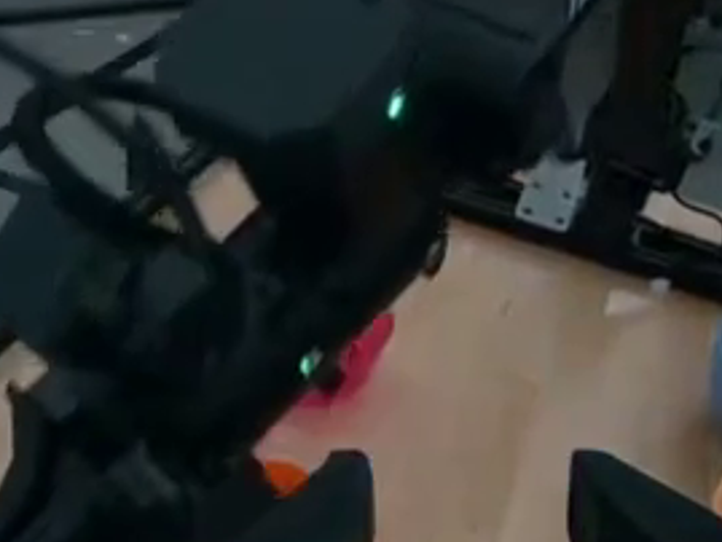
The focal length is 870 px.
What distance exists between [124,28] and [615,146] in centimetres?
245.4

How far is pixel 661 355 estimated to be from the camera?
0.697 meters

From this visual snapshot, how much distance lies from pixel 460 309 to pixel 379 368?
4.28 inches

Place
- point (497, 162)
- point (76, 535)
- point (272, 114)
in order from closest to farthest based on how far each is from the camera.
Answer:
point (272, 114) → point (76, 535) → point (497, 162)

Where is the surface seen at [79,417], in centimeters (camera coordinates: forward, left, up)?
(26.7, 8.6, -4.5)

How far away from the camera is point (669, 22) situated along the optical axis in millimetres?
561

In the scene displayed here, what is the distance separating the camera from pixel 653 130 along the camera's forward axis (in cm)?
69.9

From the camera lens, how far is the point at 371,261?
28.5cm

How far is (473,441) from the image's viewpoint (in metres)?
0.580

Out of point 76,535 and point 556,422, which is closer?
point 76,535

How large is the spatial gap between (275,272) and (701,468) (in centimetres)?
43.9

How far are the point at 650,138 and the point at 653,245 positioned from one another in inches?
5.36

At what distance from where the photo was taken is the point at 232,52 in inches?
9.25

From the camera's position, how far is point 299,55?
0.231m

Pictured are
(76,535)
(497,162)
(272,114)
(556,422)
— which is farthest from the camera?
(556,422)

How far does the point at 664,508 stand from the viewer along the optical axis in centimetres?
8.5

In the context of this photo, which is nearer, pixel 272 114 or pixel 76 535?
pixel 272 114

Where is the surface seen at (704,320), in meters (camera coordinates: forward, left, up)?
(0.748, -0.303, -0.044)

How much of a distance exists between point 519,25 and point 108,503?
21.5cm

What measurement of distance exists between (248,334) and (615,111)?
0.505 meters

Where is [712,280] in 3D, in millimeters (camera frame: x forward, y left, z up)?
(772, -319, -9)

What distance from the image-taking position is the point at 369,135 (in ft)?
0.788
